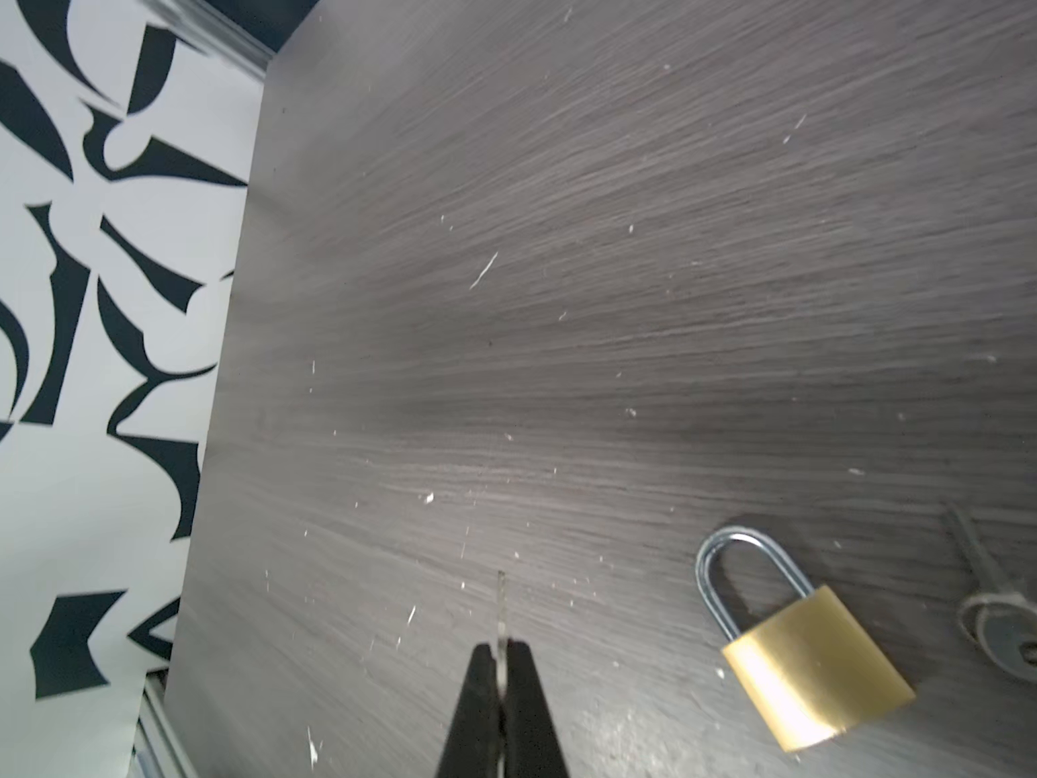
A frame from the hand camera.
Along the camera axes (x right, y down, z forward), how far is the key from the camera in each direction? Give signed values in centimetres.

(11.7, 4.7, 10.1)

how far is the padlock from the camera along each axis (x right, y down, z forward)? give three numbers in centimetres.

(8.2, 6.5, 11.6)

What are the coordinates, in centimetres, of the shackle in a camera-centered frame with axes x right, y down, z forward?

(7.1, 3.6, 13.9)

